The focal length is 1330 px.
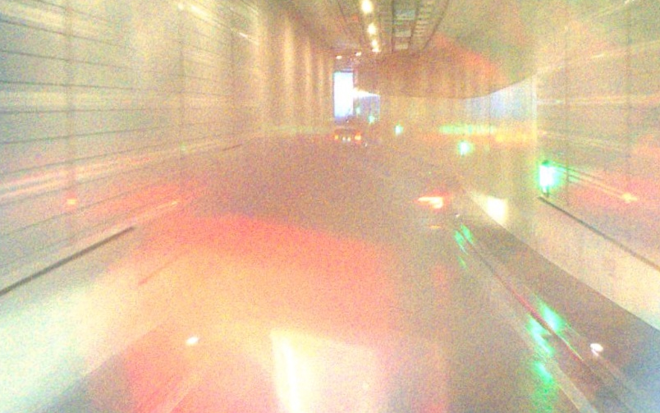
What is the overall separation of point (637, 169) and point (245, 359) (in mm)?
5000

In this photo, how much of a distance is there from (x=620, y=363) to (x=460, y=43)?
32.4 meters

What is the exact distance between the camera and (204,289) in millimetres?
15801

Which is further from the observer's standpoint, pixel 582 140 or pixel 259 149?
pixel 259 149

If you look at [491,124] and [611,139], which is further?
[491,124]

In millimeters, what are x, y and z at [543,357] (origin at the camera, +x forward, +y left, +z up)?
(11346, -1834, -1240)

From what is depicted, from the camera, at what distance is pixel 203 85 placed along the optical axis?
15921 mm

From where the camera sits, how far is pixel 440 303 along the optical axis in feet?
74.9

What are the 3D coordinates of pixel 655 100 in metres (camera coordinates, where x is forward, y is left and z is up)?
(13.03, -3.25, 1.01)

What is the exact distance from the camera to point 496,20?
32.3 metres

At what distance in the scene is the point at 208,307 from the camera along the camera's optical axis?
48.9 ft

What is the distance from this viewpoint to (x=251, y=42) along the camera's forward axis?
70.7 feet

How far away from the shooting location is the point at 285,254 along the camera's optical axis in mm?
22860

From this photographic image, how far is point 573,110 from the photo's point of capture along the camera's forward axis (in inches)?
741

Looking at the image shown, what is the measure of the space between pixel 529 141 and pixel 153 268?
13765mm

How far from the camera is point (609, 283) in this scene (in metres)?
16.0

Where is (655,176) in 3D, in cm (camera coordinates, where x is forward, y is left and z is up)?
(1294, -322, 28)

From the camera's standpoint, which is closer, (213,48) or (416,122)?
(213,48)

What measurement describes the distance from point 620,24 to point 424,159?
8355mm

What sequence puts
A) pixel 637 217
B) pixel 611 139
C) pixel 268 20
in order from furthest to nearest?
pixel 268 20
pixel 611 139
pixel 637 217

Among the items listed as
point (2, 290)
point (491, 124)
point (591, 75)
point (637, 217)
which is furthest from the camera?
point (491, 124)

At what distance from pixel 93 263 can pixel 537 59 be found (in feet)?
47.6

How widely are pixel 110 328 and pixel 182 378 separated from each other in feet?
2.53
